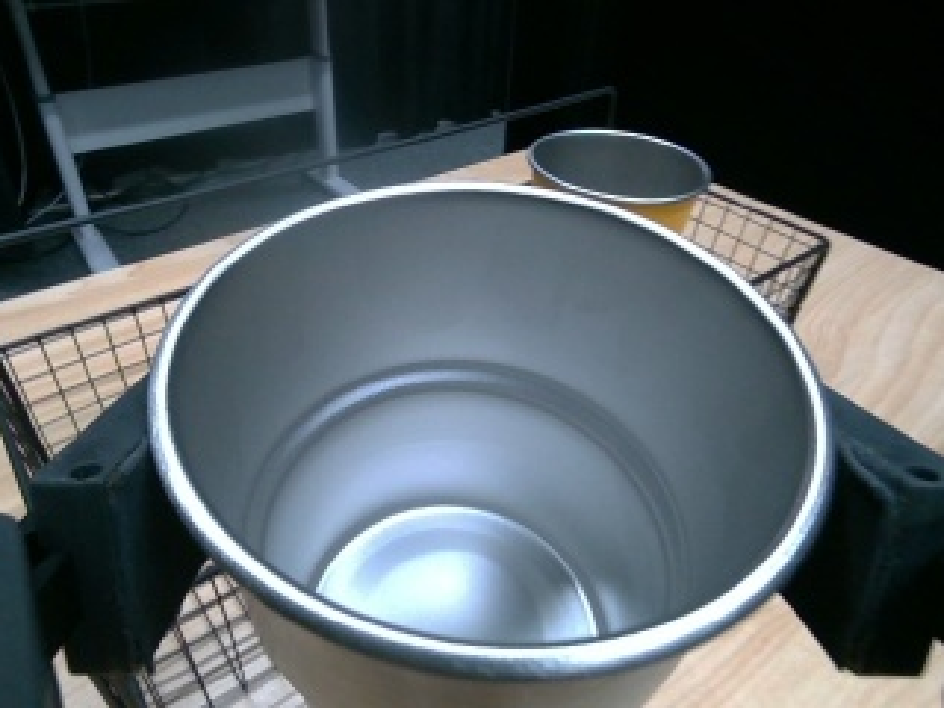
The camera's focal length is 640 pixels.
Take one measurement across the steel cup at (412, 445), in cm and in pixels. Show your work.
True size ≈ 6.5 cm
Endpoints: (151, 445), (830, 445)
Size in pixels = 830 − 151 = 679 px
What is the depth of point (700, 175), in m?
0.304
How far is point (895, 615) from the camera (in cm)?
6.6
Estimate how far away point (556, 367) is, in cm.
10.8
